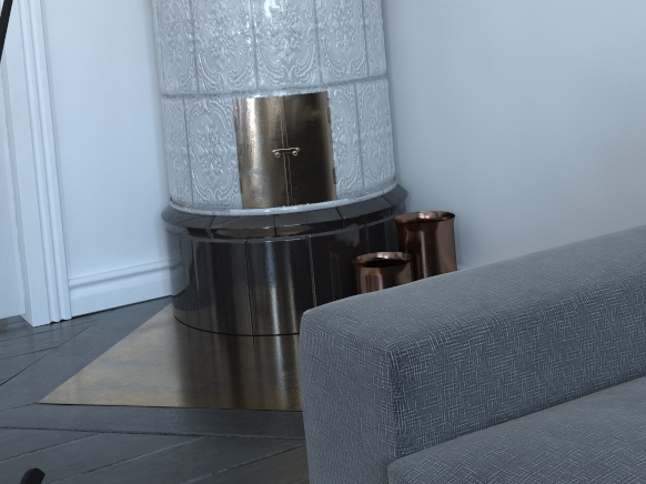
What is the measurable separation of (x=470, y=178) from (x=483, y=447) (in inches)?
68.7

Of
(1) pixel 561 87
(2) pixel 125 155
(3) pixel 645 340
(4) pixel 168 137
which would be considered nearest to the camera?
(3) pixel 645 340

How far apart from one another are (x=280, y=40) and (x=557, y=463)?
180cm

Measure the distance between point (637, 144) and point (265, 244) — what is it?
1.03m

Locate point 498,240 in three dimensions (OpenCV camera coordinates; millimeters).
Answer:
(484, -8, 2753)

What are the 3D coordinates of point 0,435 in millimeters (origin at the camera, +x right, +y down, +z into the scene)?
(-721, 426, 2264)

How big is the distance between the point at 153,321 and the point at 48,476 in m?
1.01

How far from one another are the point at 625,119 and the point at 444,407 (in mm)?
1307

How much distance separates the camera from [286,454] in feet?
6.77

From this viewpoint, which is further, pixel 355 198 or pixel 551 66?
pixel 355 198

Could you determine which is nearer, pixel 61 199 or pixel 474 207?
pixel 474 207

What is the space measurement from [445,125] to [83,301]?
1.27 metres

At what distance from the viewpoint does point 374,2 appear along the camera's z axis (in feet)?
9.32

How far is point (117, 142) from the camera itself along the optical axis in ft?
10.3

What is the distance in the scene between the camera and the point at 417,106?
9.68 ft

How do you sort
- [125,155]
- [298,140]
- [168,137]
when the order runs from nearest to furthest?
[298,140]
[168,137]
[125,155]

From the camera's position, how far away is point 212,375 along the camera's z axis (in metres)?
2.53

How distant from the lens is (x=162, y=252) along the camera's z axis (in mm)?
3291

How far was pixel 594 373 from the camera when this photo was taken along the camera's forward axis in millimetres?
1306

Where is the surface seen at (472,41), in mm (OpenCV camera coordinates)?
(415, -551, 2672)

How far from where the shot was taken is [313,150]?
274 centimetres

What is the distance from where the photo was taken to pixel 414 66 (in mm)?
2924

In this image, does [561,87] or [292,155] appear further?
[292,155]
